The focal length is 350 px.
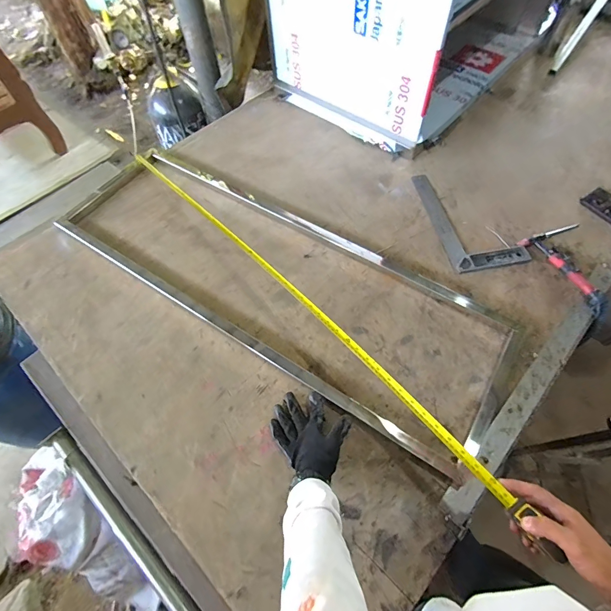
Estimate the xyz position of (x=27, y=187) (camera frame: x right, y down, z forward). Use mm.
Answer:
(-1323, -559, 1679)

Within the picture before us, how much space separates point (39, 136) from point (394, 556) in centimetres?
219.5

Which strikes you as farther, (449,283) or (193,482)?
(449,283)

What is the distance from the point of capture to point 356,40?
922 millimetres

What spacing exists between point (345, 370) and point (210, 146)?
2.741 ft

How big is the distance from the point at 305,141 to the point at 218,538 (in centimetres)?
106.2

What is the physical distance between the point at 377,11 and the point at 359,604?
1114mm

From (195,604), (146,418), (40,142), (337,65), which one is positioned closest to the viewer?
(195,604)

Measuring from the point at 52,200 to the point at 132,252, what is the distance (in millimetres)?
1042

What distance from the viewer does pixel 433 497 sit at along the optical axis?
2.070ft

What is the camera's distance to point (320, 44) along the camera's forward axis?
1007 mm

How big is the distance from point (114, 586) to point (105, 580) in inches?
1.57

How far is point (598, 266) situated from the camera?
876 mm

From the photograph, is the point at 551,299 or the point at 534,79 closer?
the point at 551,299

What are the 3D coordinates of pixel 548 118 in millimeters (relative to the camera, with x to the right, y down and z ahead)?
(805, -616, 1168)

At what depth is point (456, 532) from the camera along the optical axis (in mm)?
606

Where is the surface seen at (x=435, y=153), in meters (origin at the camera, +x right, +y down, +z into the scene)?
(0.399, -0.464, 1.081)

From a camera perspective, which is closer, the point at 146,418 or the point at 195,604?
the point at 195,604

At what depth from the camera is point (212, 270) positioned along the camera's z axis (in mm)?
888

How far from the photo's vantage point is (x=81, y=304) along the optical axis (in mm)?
849

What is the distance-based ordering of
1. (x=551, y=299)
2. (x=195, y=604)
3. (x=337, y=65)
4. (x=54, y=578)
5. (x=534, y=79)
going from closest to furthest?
(x=195, y=604), (x=551, y=299), (x=337, y=65), (x=534, y=79), (x=54, y=578)

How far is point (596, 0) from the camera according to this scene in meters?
1.457

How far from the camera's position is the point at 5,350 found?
1283 millimetres
